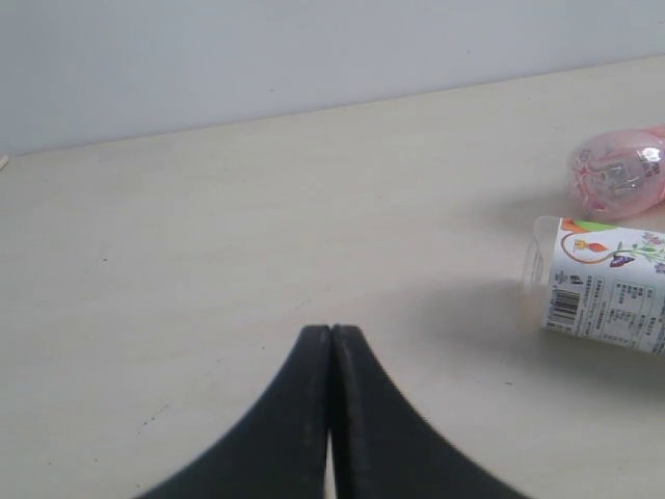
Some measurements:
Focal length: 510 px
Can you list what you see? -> A table, a container with a floral label, a pink see-through item, a pale wall and my dark gripper
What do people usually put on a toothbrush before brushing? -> Toothpaste
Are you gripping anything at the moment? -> No, my gripper isn't holding anything.
Can you tell how far the worktop located at (208, 229) is from the camera? A rough figure will do. Tell me briefly. -> It's roughly 48 centimeters from the lens.
Which one's further back, the surface at (84, 429) or the surface at (72, 70)? Tell me briefly. -> The surface at (72, 70), by depth.
The worktop located at (208, 229) and the surface at (505, 423): distance? A rough figure will do. Tell me briefly. -> My estimate is 30 centimeters.
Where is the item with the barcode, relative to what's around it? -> It is lying on the table, next to a pink see-through item.
